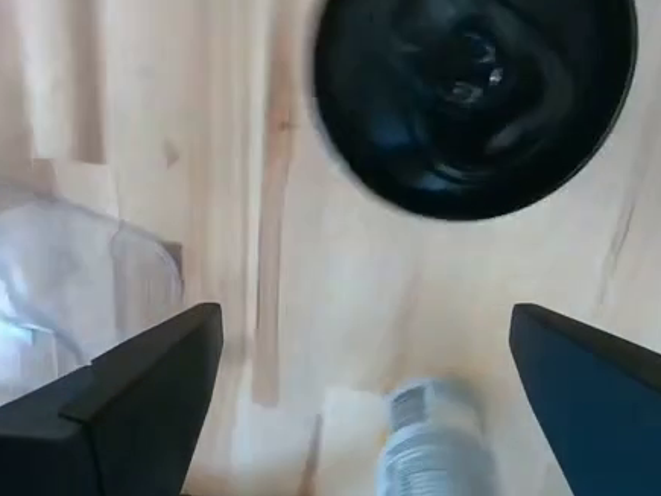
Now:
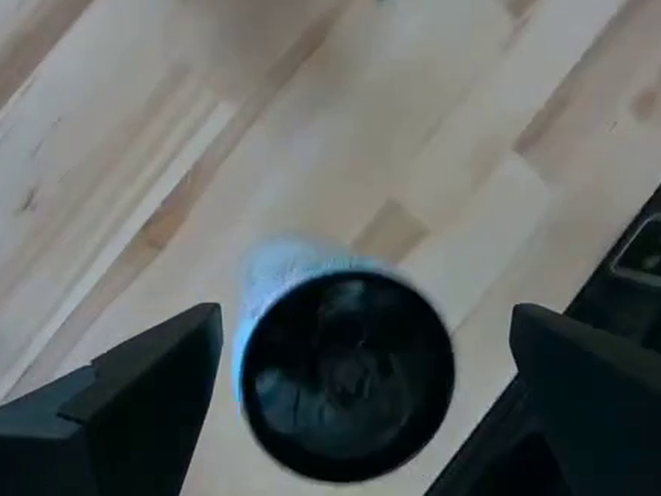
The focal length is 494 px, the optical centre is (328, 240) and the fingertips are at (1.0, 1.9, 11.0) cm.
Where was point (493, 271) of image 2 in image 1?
out of view
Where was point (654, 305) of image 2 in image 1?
out of view
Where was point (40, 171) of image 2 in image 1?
[160, 123]
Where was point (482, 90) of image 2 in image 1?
out of view
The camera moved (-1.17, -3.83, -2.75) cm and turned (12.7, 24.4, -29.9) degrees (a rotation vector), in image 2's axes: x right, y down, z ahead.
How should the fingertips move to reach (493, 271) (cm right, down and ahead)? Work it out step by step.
Match in image 1: out of view, so can't triangulate
Estimated depth ~ 29.6 cm
Right of the camera = (x - centre x) * depth / focal length = (493 - 328) * 29.6 / 494 = 9.9 cm
Down from the camera = (y - centre y) * depth / focal length = (271 - 240) * 29.6 / 494 = 1.9 cm
From the fingertips = (right, down, depth) - fingertips = (9.9, 1.9, 29.6) - (1.0, 1.9, 11.0) = (8.9, 0.0, 18.6) cm
Between the fingers? no
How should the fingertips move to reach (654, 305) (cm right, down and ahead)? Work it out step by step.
Match in image 1: out of view, so can't triangulate
Estimated depth ~ 28.0 cm
Right of the camera ~ 18.7 cm
Down from the camera ~ 3.7 cm
From the fingertips = (right, down, depth) - fingertips = (18.7, 3.7, 28.0) - (1.0, 1.9, 11.0) = (17.7, 1.8, 17.0) cm
Between the fingers? no
